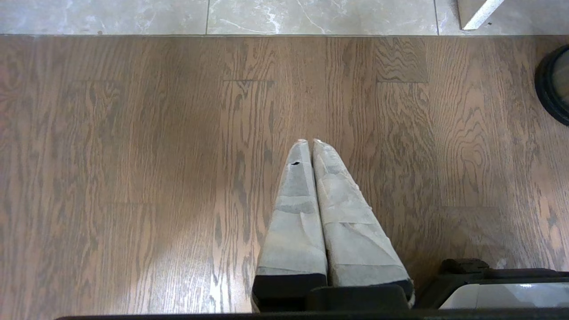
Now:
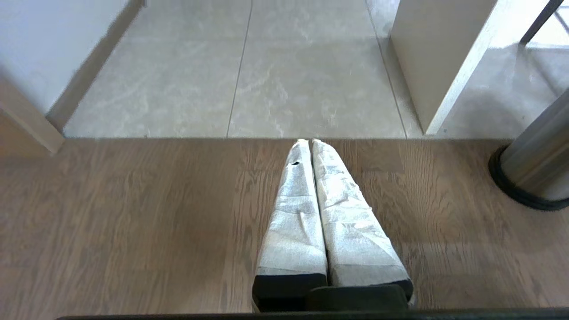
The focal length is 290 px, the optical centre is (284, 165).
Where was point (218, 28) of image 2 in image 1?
out of view
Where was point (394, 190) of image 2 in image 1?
[414, 106]
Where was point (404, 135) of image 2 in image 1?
[436, 30]
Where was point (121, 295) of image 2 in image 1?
[108, 229]
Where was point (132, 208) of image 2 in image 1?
[101, 131]
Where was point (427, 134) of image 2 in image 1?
[466, 29]
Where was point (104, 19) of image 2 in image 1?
out of view
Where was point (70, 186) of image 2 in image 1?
[19, 103]
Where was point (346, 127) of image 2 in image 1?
[362, 18]
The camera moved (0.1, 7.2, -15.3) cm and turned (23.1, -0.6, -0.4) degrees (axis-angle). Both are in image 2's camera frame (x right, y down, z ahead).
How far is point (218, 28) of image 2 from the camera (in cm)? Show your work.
Match in image 1: out of view, so can't triangulate
Estimated depth ≈ 141.7 cm
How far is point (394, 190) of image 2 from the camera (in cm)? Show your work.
Match in image 1: (414, 106)
Lens distortion: small
Corrected for the turn = (414, 106) rotated by (-23.1, 0.6, 0.4) degrees = (418, 225)
Parallax in y = 225 − 190 = 35 px
Pixels from centre = 225 − 165 = 60 px
Depth = (focal length × move down − pixels from centre × move ahead) / parallax = (290 × 7.2 − 60 × (-15.3)) / 35 = (2088 − (-918)) / 35 = 3006 / 35 = 85.9 cm
